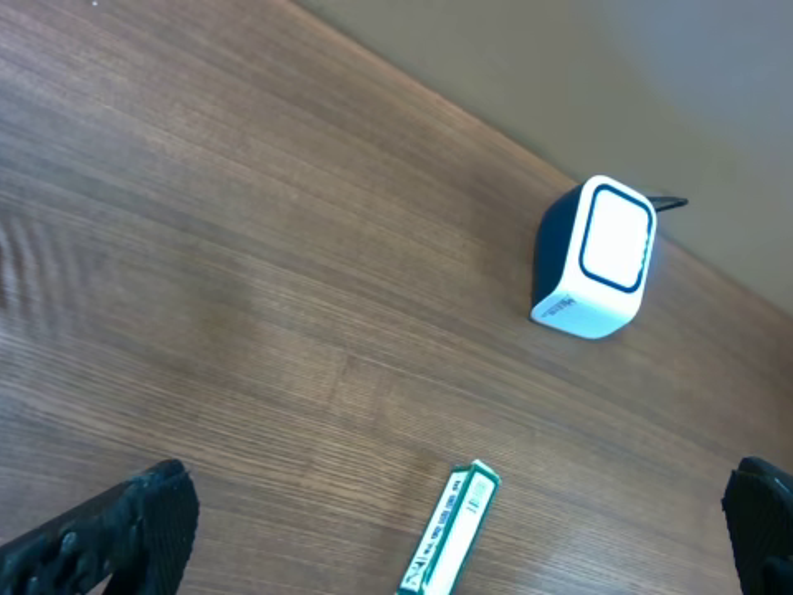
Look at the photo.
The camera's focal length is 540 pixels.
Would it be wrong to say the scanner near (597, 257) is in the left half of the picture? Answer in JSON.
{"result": "yes"}

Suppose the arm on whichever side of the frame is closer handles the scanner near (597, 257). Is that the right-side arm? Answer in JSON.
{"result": "yes"}

